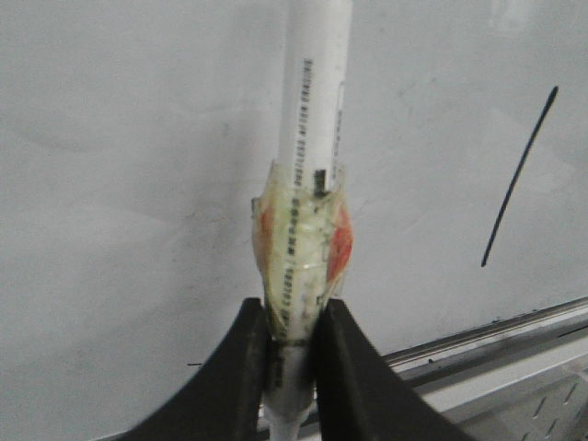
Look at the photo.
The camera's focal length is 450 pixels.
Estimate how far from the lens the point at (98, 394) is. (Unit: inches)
6 inches.

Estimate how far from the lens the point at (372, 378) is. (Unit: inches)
3 inches.

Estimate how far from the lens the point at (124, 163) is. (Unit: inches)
5 inches.

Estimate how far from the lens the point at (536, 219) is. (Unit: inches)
9 inches.

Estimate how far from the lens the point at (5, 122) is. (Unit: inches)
4 inches.

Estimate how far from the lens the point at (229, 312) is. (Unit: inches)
6 inches.

